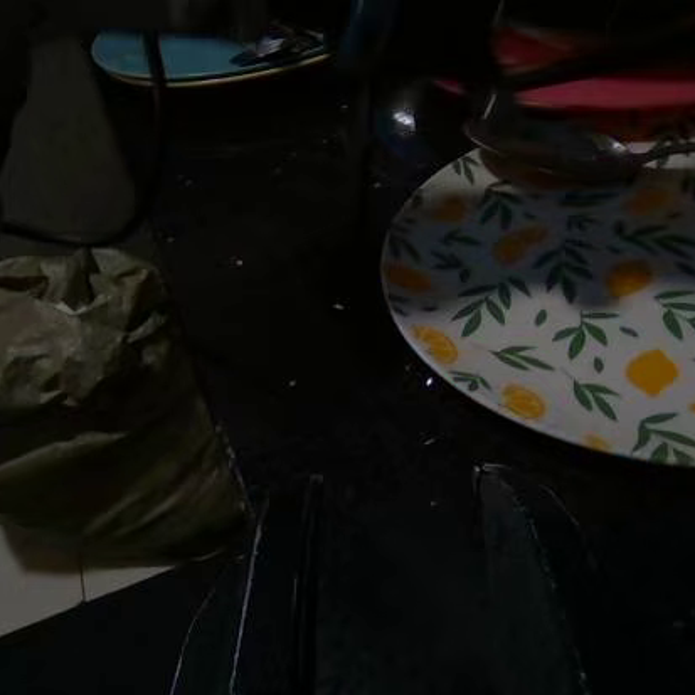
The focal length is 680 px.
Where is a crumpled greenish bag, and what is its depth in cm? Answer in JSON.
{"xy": [64, 404], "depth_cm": 80.6}
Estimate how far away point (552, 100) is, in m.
0.304
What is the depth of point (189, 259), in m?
0.284
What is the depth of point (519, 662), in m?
0.083
